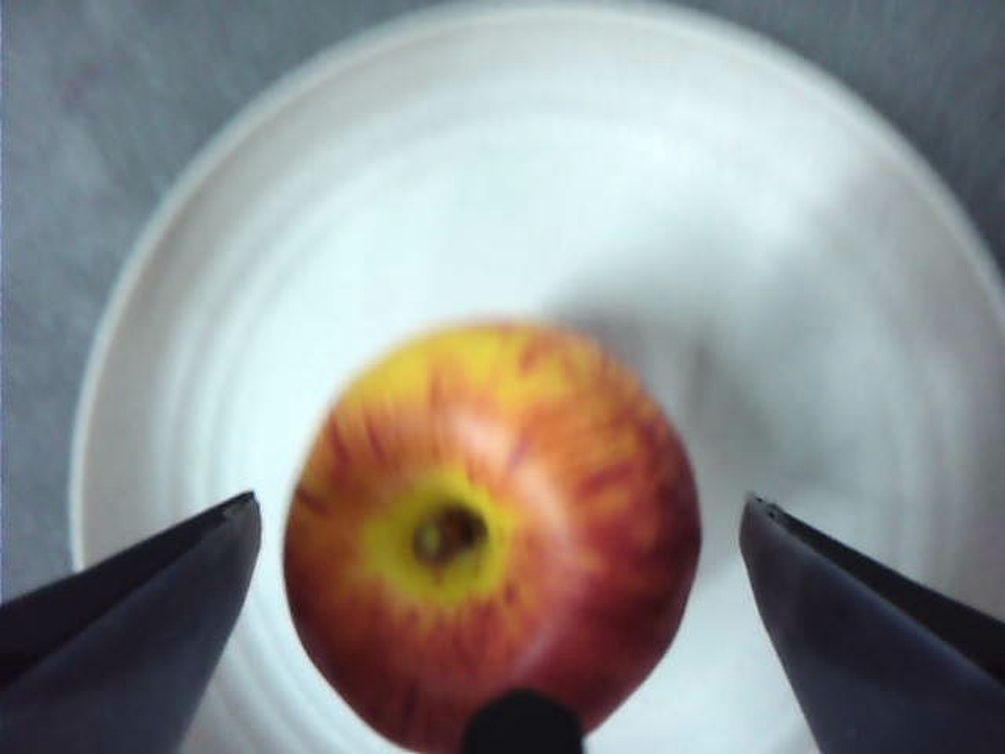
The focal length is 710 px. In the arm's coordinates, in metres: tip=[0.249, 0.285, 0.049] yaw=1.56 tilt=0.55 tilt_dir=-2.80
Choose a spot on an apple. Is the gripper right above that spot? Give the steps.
Apple: at (493, 527)
Going straight down, the gripper lands at: (514, 511)
Gap right in the image ≈ 0.003 m
Gap up in the image ≈ -0.001 m
Image right, in the arm's axes = (cos(yaw), sin(yaw)) = (cos(1.56), sin(1.56)) = (0.011, 1.000)
Image up, in the arm's axes = (-sin(yaw), cos(yaw)) = (-1.000, 0.011)
Move = gap right * image right + gap up * image up = 0.003 * (0.011, 1.000) + (-0.001) * (-1.000, 0.011) = (0.001, 0.003) m
Goal = tip + move = (0.249, 0.285) + (0.001, 0.003) = (0.250, 0.288) m
Distance to move = sqrt(0.001^2 + 0.003^2) = 0.003 m
Lined up (within 0.02 m)? 0.003 < 0.02, so yes
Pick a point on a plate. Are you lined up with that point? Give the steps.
Plate: at (471, 189)
Going straight down, the gripper lands at: (514, 511)
Gap right in the image ≈ -0.015 m
Gap up in the image ≈ 0.073 m
Image right, in the arm's axes = (cos(yaw), sin(yaw)) = (cos(1.56), sin(1.56)) = (0.011, 1.000)
Image up, in the arm's axes = (-sin(yaw), cos(yaw)) = (-1.000, 0.011)
Move = gap right * image right + gap up * image up = -0.015 * (0.011, 1.000) + 0.073 * (-1.000, 0.011) = (-0.073, -0.014) m
Goal = tip + move = (0.249, 0.285) + (-0.073, -0.014) = (0.176, 0.271) m
Distance to move = sqrt((-0.073)^2 + (-0.014)^2) = 0.074 m
Lined up (within 0.02 m)? 0.074 >= 0.02, so no
